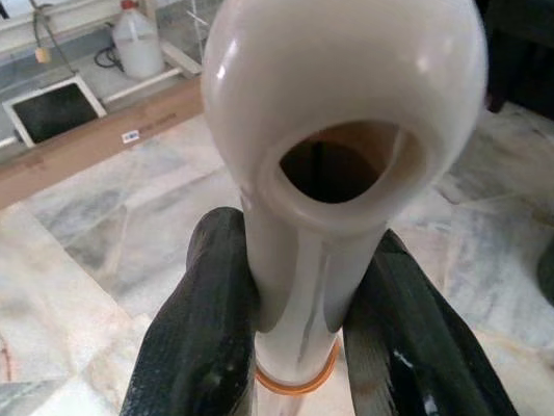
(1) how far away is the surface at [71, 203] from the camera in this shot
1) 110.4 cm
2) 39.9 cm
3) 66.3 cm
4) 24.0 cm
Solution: 1
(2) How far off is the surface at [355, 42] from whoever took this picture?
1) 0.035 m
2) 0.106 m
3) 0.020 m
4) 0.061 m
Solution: 4
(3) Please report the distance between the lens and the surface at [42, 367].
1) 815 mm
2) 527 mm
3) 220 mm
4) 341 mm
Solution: 1
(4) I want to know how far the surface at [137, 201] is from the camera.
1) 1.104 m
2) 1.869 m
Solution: 1
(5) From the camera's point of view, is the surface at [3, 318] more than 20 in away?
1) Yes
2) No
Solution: 1
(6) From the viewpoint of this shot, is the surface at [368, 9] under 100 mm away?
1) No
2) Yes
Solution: 2
